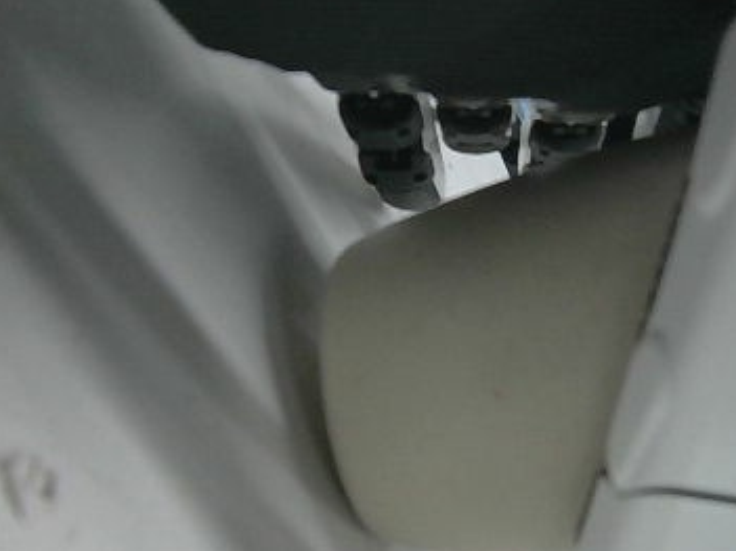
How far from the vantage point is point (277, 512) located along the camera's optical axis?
13.6 cm

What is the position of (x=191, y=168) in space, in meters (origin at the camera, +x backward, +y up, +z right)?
(-0.155, 0.016, -0.027)

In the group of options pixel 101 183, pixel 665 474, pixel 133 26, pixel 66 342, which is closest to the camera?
pixel 665 474

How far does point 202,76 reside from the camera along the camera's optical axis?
17.6 cm

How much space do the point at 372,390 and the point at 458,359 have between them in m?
0.016

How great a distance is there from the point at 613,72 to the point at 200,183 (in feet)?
0.265

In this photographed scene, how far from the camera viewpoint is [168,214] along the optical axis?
0.466 ft

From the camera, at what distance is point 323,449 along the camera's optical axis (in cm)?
15.8

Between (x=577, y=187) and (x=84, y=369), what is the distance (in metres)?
0.064

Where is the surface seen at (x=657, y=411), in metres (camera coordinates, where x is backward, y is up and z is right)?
(-0.085, -0.012, 0.026)

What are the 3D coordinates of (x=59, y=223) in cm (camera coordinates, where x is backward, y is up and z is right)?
(-11.6, 0.6, -3.5)

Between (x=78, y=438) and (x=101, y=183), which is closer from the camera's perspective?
(x=78, y=438)

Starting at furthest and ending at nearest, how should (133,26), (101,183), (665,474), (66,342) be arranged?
(133,26) → (101,183) → (66,342) → (665,474)

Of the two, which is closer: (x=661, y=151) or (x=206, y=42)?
(x=206, y=42)

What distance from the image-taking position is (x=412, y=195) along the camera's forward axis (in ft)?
0.676

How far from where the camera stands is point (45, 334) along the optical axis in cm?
10.5

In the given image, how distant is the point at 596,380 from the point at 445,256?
2.8 cm

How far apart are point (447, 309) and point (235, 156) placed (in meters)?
0.064

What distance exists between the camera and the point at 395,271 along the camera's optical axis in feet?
0.446

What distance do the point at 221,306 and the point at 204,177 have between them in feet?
0.082

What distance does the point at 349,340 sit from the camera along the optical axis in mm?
138

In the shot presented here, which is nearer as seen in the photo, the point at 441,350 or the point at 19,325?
the point at 19,325

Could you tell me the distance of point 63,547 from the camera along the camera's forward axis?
94mm
